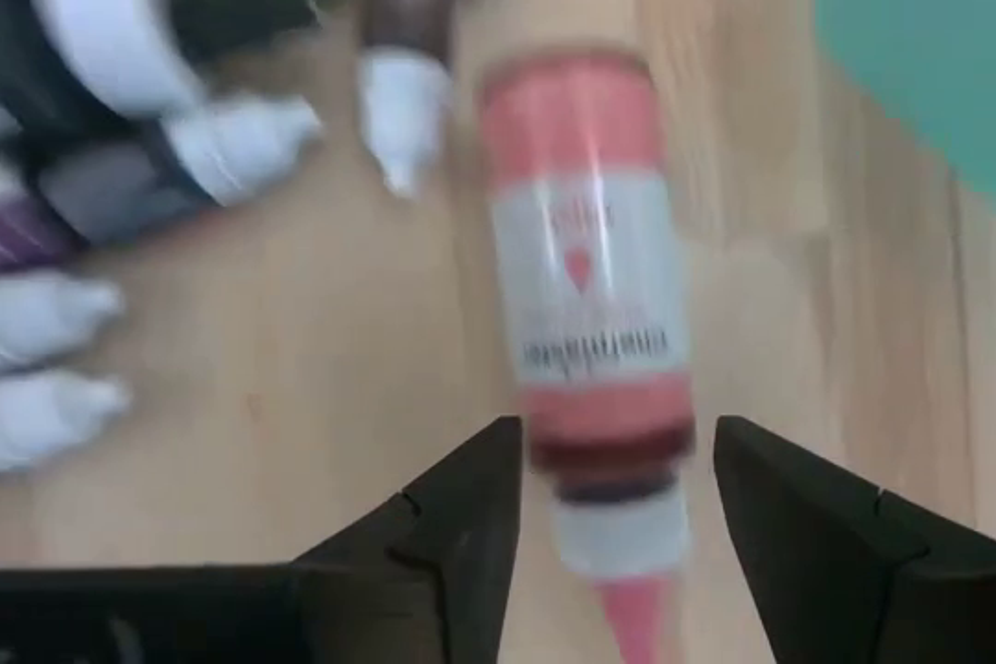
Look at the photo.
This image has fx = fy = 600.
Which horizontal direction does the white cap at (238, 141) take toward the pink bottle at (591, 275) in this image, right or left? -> Right.
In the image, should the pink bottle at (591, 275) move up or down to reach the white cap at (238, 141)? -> Up.
